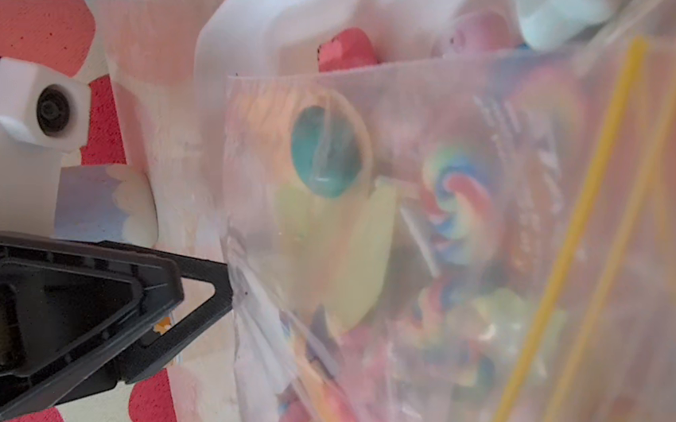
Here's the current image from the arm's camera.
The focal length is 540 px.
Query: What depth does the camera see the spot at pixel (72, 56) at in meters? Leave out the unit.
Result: 0.702
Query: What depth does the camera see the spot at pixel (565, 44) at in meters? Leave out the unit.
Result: 0.096
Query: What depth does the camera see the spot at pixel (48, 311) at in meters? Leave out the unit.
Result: 0.206
